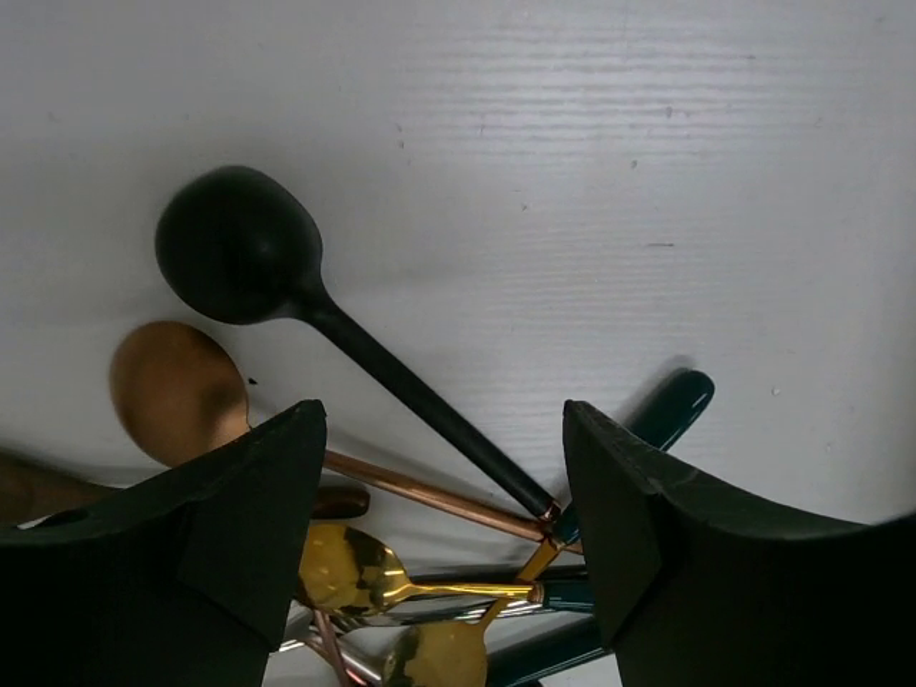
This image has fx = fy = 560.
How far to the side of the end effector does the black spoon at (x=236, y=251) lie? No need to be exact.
Left 6 cm
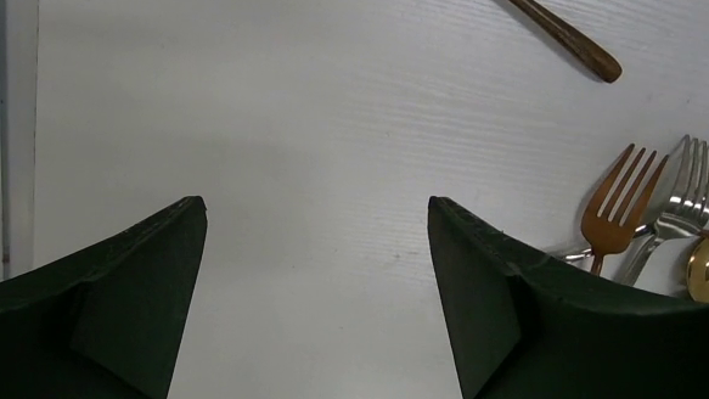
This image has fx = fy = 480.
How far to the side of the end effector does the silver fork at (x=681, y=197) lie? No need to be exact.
Right 20 cm
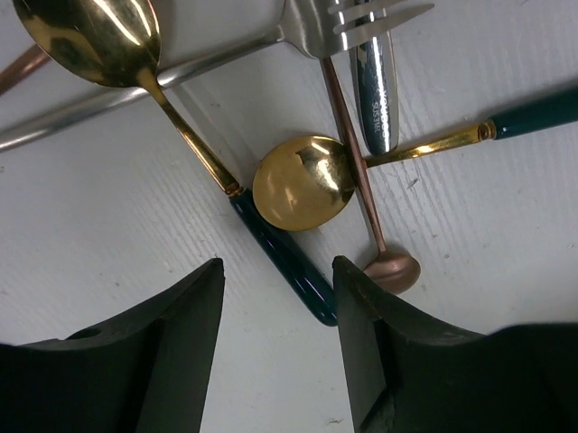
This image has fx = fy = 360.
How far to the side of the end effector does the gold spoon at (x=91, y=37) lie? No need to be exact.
Left 6 cm
